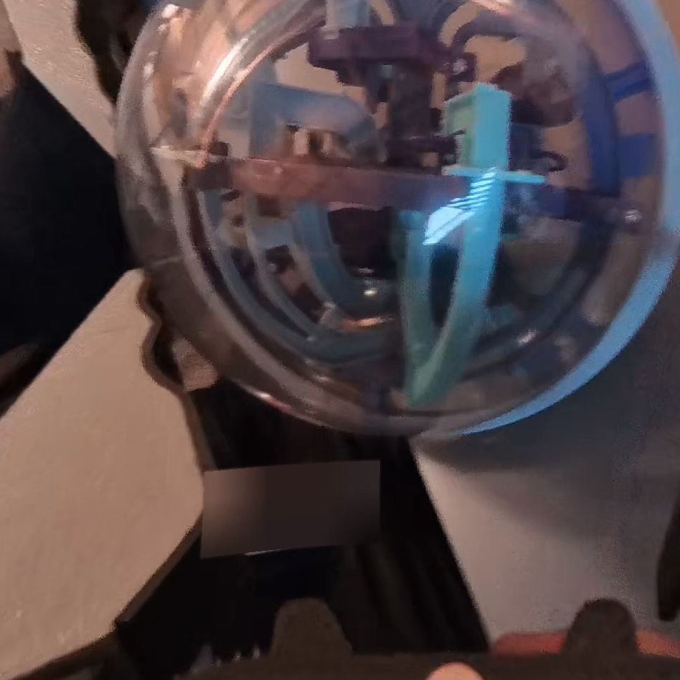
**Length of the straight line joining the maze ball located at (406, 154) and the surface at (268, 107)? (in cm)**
3cm.

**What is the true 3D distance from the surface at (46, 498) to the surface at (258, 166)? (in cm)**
7cm.

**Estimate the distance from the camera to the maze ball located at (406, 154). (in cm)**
12cm.

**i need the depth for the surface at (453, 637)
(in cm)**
35cm.

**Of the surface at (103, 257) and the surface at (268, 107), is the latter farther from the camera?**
Nope.

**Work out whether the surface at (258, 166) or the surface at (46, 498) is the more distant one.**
The surface at (258, 166).

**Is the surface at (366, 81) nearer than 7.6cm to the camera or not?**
Nope.

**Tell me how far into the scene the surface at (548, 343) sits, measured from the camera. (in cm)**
12cm.

